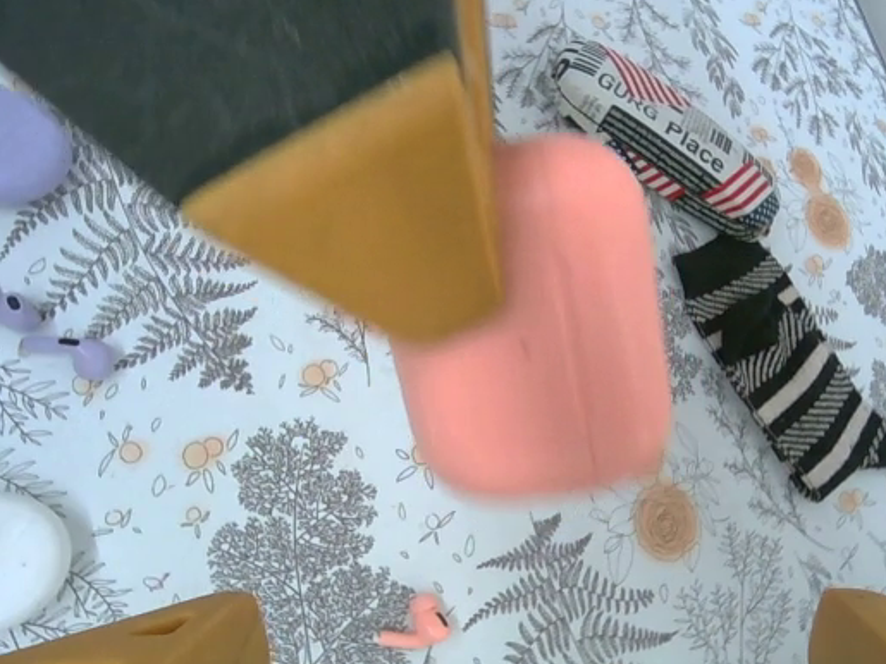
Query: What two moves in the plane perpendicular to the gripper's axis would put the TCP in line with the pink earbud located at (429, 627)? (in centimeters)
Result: Left: 4.6 cm, down: 15.2 cm
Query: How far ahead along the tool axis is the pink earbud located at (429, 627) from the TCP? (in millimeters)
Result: 144 mm
